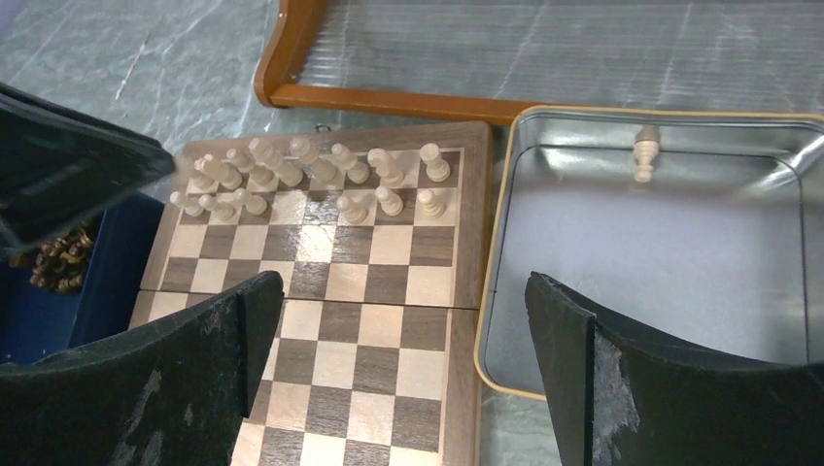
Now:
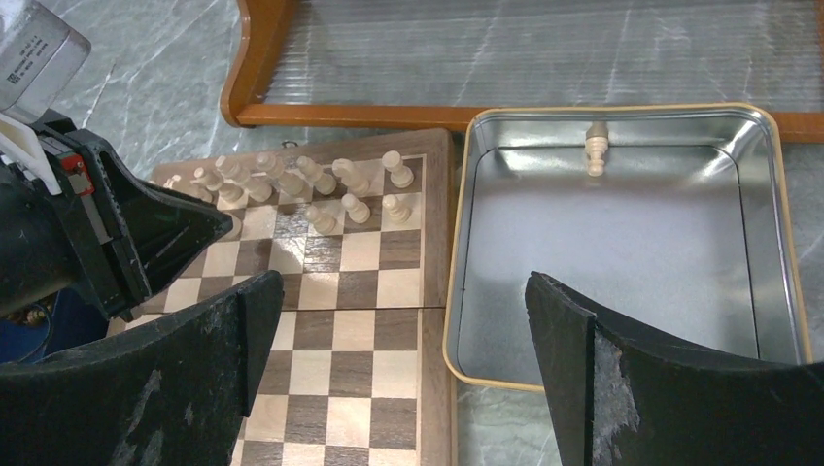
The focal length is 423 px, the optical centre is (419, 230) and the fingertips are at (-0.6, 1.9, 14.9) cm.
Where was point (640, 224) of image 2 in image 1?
[688, 235]
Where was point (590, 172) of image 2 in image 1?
[637, 178]
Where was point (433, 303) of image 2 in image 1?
[464, 304]
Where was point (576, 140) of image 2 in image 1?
[624, 142]
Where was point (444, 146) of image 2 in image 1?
[484, 140]
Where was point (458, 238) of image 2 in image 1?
[495, 238]
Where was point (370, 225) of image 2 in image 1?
[403, 218]
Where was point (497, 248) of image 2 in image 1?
[532, 250]
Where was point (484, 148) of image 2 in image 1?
[525, 144]
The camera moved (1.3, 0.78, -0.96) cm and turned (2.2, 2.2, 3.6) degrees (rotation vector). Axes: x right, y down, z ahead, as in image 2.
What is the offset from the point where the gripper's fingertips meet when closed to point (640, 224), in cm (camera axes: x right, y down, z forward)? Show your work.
In image 1: (688, 235)
Lens distortion: small
Without the rotation = (688, 235) rotated by (-2.2, -2.2, -3.6) degrees = (666, 235)
Shift in x = 666 - 640 = 26 px
Pixels from centre = 666 - 419 = 247 px
Depth = (focal length × move right - pixels from centre × move ahead) / shift = (423 × 1.3 - 247 × (-0.96)) / 26 = (549.9 - (-237.12)) / 26 = 787.02 / 26 = 30.3 cm
Right of the camera ≈ 16.0 cm
Down from the camera ≈ -0.4 cm
From the fingertips = (right, down, depth) - fingertips = (16.0, -0.4, 30.3) - (-0.6, 1.9, 14.9) = (16.6, -2.3, 15.4) cm
Would closing now pinch that exact spot? no
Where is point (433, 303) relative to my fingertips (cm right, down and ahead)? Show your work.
In image 1: (464, 304)
Lens distortion: small
Without the rotation = (464, 304) rotated by (-2.2, -2.2, -3.6) degrees = (453, 318)
Shift in x = 453 - 433 = 20 px
Pixels from centre = 453 - 419 = 34 px
Depth = (focal length × move right - pixels from centre × move ahead) / shift = (423 × 1.3 - 34 × (-0.96)) / 20 = (549.9 - (-32.64)) / 20 = 582.54 / 20 = 29.1 cm
Right of the camera = (x - centre x) × depth / focal length = (433 - 419) × 29.1 / 423 = 1.0 cm
Down from the camera = (y - centre y) × depth / focal length = (303 - 230) × 29.1 / 423 = 5.0 cm
From the fingertips = (right, down, depth) - fingertips = (1.0, 5.0, 29.1) - (-0.6, 1.9, 14.9) = (1.6, 3.1, 14.2) cm
Would closing now pinch that exact spot? no
